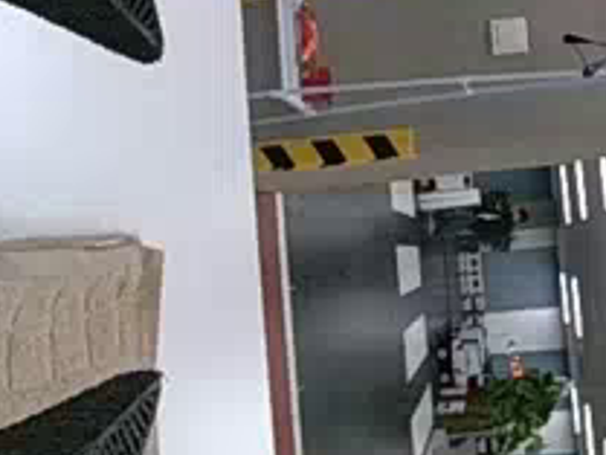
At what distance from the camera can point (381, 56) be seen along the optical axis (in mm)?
2186

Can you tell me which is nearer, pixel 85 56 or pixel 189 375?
pixel 85 56

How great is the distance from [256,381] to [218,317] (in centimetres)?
9.5

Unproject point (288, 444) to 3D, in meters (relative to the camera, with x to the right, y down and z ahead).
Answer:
(-0.054, 1.036, 3.061)

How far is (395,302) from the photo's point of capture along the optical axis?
6.381 m

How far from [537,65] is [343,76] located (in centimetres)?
67.6

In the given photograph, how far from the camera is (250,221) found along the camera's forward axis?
2.124ft

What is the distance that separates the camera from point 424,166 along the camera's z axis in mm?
2513

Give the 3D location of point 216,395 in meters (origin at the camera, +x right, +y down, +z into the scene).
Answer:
(-0.070, 0.142, 0.551)

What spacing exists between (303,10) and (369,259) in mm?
3567

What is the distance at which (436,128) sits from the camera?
212.2 centimetres

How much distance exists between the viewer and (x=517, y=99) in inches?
80.16

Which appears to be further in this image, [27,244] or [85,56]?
[85,56]

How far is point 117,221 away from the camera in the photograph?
0.446 m

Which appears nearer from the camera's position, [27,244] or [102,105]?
[27,244]

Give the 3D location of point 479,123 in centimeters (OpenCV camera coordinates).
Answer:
(60.6, -35.7, 207.5)

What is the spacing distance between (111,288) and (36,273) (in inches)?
2.38

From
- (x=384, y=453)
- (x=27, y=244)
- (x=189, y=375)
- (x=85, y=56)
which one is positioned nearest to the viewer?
(x=27, y=244)

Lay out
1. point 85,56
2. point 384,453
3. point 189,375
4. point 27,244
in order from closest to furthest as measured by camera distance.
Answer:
point 27,244 → point 85,56 → point 189,375 → point 384,453

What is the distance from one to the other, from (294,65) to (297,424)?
1.943 m

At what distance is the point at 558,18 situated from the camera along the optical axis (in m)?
2.003

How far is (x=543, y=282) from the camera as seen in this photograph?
9.648 m

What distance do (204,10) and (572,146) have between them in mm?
2052
